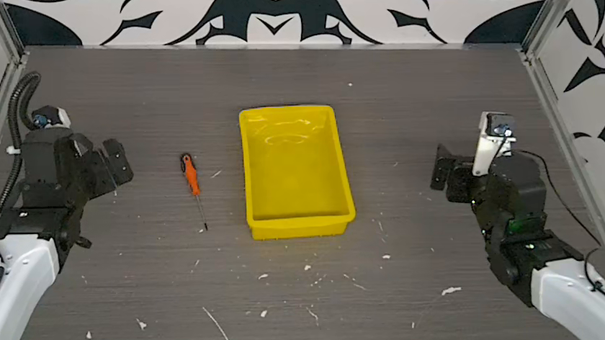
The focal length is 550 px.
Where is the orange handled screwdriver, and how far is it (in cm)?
(193, 180), 100.3 cm
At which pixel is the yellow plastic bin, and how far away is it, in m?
(297, 176), 1.025 m
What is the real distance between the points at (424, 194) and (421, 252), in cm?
11.2
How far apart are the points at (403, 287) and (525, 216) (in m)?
0.30
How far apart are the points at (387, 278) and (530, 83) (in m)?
0.59
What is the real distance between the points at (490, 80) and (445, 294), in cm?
53.3
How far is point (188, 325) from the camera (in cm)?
85.4
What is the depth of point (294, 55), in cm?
124.9
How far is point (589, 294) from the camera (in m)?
0.55
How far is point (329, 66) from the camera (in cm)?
123.4
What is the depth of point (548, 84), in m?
1.23
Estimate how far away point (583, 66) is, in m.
1.11
